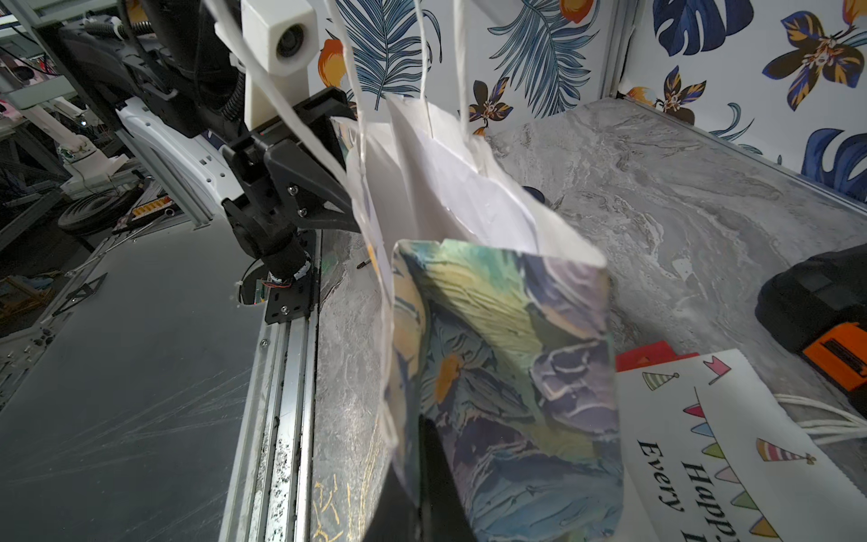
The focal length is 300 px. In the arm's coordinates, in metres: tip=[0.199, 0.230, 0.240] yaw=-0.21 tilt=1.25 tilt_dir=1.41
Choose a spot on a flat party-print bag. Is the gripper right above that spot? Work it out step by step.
Flat party-print bag: at (751, 446)
Spot straight below the gripper: (422, 438)
Gap right in the image ≈ 0.233 m
Gap up in the image ≈ 0.047 m, ignoring height (the point only appears below the landing spot because of the viewpoint)
Image right, in the arm's axes = (cos(yaw), sin(yaw)) = (cos(-0.21), sin(-0.21)) = (0.978, -0.208)
Image up, in the arm's axes = (-sin(yaw), cos(yaw)) = (0.208, 0.978)
Move = gap right × image right + gap up × image up = 0.233 × (0.978, -0.208) + 0.047 × (0.208, 0.978) = (0.238, -0.002) m
Goal = tip + move = (0.199, 0.230) + (0.238, -0.002) = (0.437, 0.228) m
Distance to move = √(0.238² + (-0.002)²) = 0.238 m
Lined up (within 0.02 m)? 0.238 ≥ 0.02, so no
